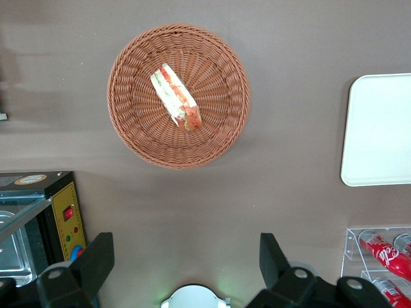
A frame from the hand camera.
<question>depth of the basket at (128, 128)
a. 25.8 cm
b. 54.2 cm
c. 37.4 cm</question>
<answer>b</answer>
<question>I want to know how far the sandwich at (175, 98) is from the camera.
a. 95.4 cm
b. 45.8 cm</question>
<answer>b</answer>
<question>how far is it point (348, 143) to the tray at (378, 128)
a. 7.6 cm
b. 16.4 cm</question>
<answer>a</answer>
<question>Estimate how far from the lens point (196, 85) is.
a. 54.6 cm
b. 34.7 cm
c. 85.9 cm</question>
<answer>a</answer>
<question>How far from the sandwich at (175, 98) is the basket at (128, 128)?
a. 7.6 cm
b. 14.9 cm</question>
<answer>b</answer>
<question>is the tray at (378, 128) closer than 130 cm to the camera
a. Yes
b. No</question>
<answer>a</answer>
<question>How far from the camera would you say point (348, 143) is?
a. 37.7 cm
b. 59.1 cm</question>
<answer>b</answer>
